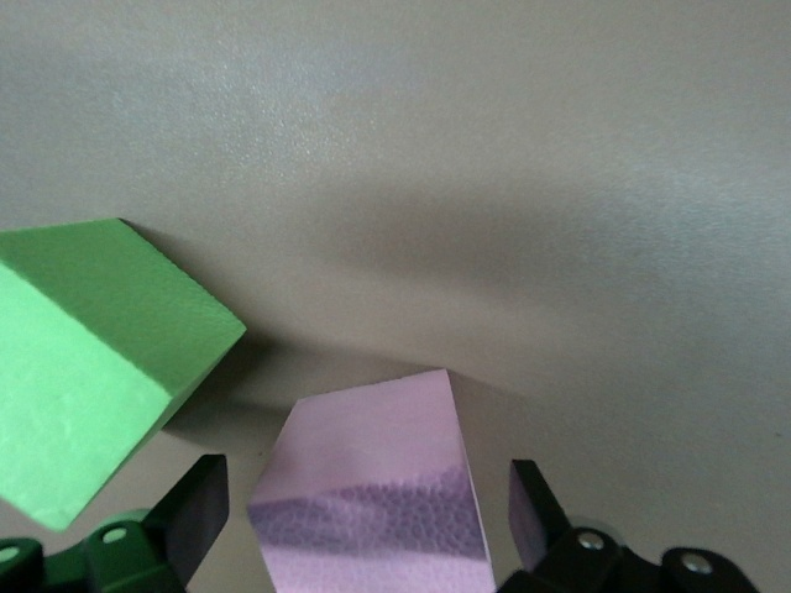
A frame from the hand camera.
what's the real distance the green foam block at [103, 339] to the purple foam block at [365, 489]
roughly 7.6 cm
